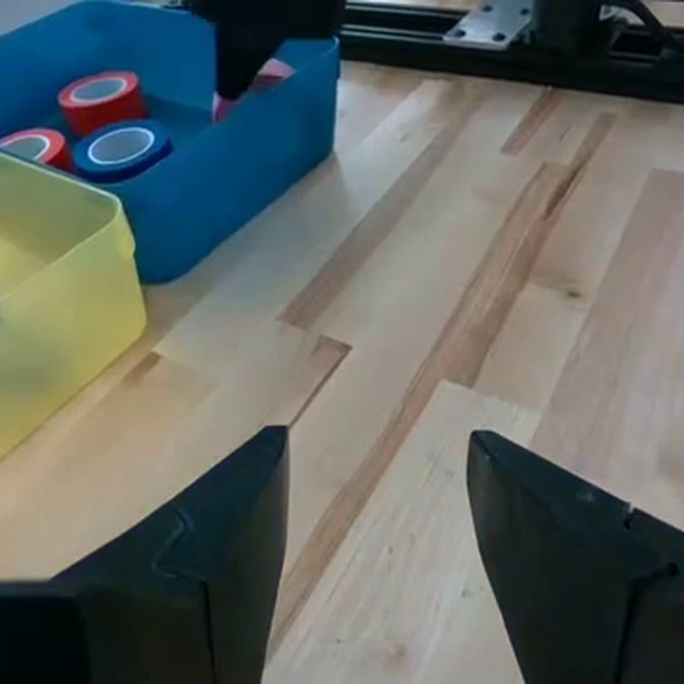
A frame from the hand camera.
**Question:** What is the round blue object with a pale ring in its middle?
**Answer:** A roll of blue tape.

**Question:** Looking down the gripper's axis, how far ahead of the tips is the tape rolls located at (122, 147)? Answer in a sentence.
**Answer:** The axial distance from the jaws to the tape rolls located at (122, 147) is 0.317 m.

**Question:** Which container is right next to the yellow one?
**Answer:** The blue bin is right next to the yellow one.

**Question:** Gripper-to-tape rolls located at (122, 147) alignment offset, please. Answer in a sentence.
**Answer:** Aligning the claw with the tape rolls located at (122, 147) in the gripper's frame takes 0.140 m left and 0.042 m up.

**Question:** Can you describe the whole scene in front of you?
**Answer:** I see a wooden tabletop with a blue bin and a translucent yellow bin at the left. The blue bin holds red and blue rolls of tape, and a dark object reaches over it from above. My two black gripper fingers are at the bottom, and there is a black rail along the back.

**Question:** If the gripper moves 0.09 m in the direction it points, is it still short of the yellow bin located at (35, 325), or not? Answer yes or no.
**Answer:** yes

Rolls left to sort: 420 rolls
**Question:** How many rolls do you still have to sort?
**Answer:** 420 rolls

